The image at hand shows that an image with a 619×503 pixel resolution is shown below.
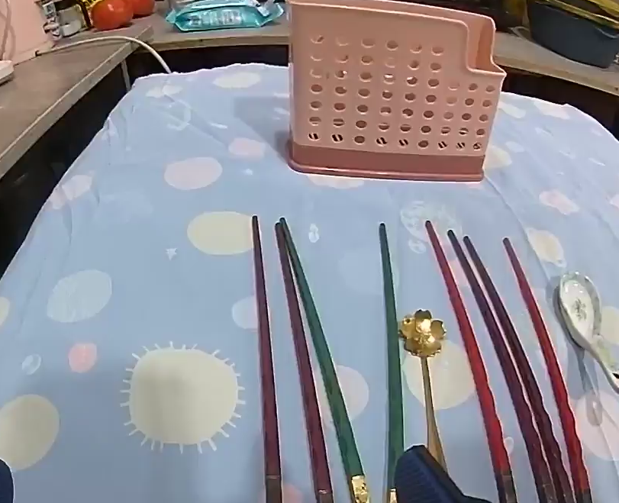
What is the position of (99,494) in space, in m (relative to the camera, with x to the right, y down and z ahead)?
(-0.097, 0.116, 0.186)

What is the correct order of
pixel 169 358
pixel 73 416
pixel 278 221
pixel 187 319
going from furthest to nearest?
pixel 278 221
pixel 187 319
pixel 169 358
pixel 73 416

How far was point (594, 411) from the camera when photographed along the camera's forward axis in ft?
0.790

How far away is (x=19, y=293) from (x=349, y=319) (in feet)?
0.743

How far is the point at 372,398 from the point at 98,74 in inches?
20.68

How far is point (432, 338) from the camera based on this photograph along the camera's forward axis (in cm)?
26.5

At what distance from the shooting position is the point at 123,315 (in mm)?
273

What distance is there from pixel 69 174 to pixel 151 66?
0.398 m

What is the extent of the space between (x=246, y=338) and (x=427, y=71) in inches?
9.98

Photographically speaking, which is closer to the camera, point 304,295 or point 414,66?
point 304,295

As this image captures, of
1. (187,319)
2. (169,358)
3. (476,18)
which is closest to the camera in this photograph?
(169,358)

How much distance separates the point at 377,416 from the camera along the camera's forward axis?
23.5 centimetres

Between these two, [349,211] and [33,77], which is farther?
[33,77]

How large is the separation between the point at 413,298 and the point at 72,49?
2.170ft

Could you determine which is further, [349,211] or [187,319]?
[349,211]

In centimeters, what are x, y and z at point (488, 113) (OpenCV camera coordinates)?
(16.3, -12.4, 38.8)

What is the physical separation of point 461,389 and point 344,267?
0.374ft

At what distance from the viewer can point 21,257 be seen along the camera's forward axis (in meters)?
0.313

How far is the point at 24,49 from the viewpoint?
61.7 cm

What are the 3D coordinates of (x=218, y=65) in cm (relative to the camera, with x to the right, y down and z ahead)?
(-14.2, -32.7, 76.5)

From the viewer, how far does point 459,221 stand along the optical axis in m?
0.366

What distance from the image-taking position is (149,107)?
51.1 cm

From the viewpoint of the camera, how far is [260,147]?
1.426 ft
